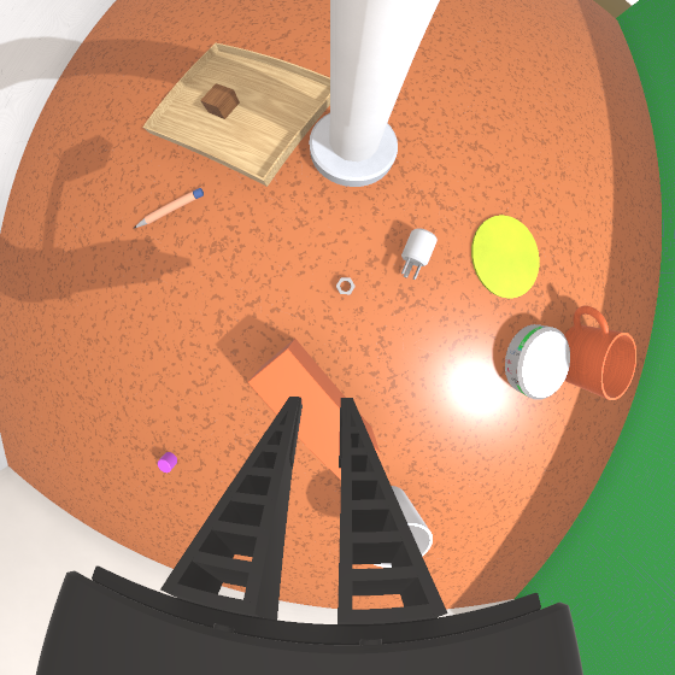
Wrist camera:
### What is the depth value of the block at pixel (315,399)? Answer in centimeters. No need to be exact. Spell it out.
twenty-five centimetres

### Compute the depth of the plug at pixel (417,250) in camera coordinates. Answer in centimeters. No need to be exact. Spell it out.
twenty-six centimetres

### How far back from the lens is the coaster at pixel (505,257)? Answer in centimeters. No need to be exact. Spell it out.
twenty-nine centimetres

